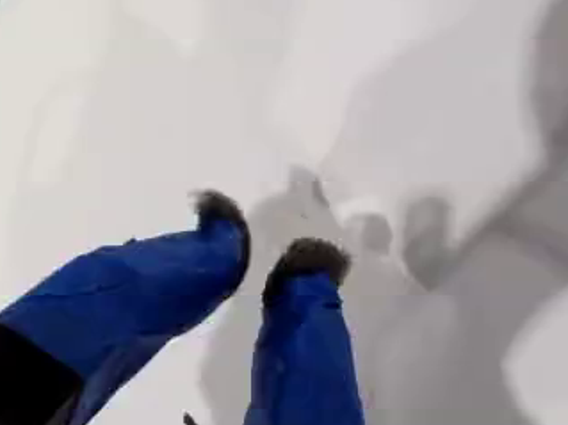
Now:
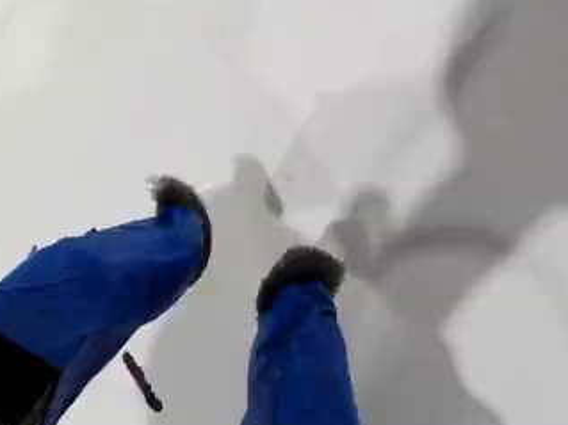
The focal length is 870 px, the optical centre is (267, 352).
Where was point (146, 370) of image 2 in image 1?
out of view
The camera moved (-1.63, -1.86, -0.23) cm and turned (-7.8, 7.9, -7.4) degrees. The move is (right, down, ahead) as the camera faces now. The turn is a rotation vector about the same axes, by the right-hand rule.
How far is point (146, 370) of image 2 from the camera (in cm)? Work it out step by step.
Same point in image 1: out of view, so can't triangulate
Depth by eye ≈ 22.3 cm
